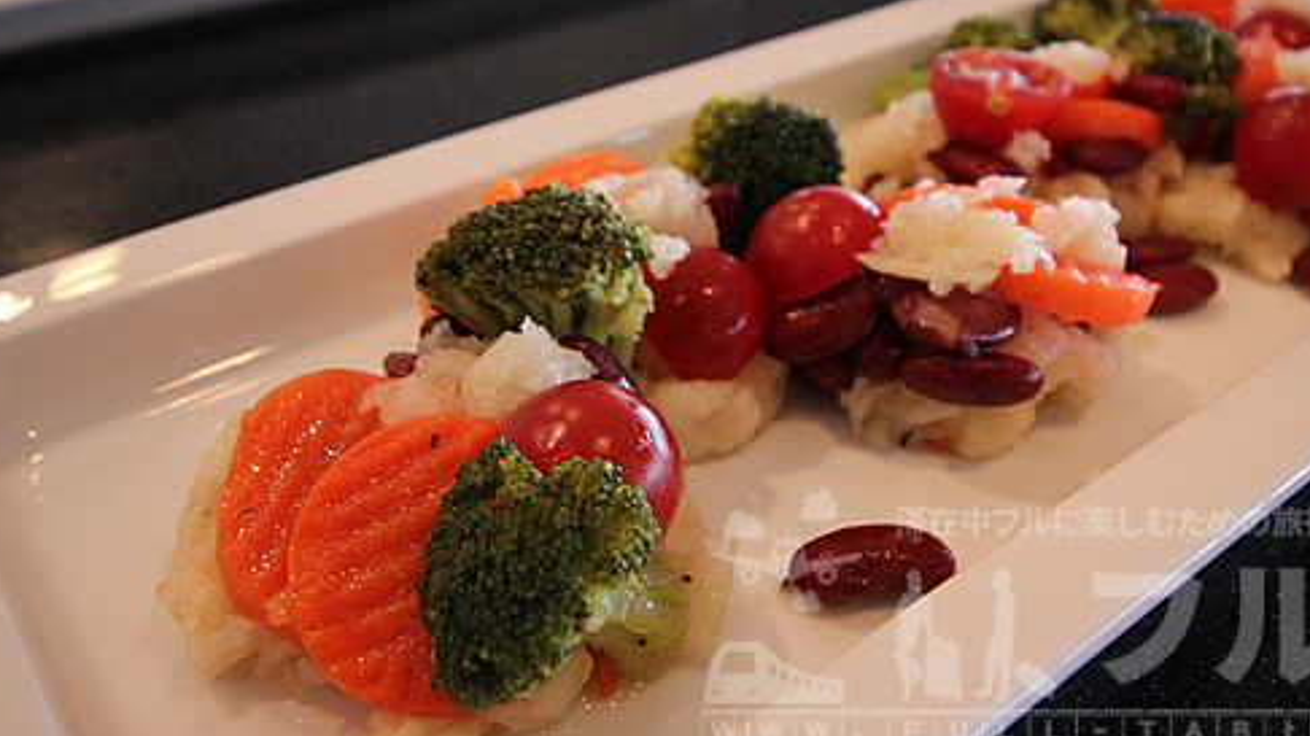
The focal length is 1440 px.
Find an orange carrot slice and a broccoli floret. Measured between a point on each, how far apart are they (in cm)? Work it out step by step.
Orange carrot slice: pixel (378, 559), depth ≈ 20.7 cm
Broccoli floret: pixel (540, 575), depth ≈ 19.2 cm
Difference in the image plane ≈ 2.4 cm
Depth difference = 20.7 − 19.2 = 1.5 cm
Distance = √(difference in the image plane² + depth difference²) = √(2.4² + 1.5²) = 2.8 cm
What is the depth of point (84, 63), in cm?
36.6
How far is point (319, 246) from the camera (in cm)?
27.1
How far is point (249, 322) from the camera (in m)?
0.269
